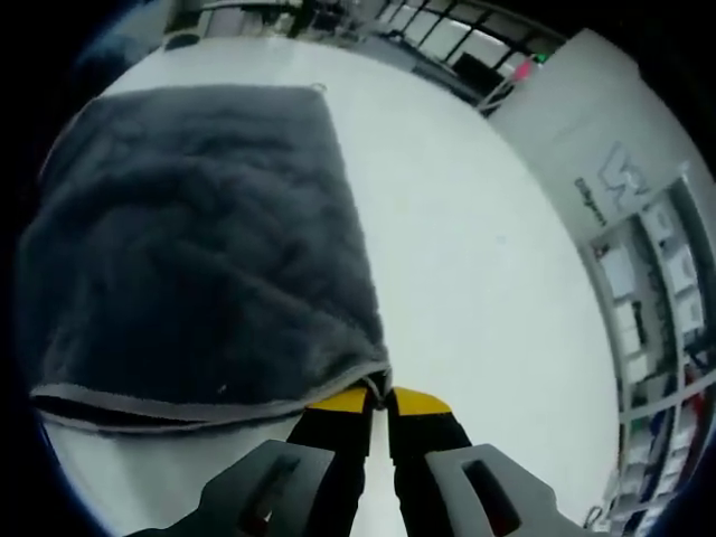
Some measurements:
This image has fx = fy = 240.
**How much distance separates the camera from the tabletop at (470, 257)?**
about 0.212 m

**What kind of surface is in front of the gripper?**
It is a smooth white tabletop in an indoor room.

**Does the surface at (567, 367) sit beyond the 0.11 m mark from the camera?**
yes

**what depth is the surface at (439, 385) at**
about 0.140 m

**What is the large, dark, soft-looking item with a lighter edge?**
a dark grey towel or cloth

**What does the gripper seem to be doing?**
gripping a fabric corner, perhaps to fold it

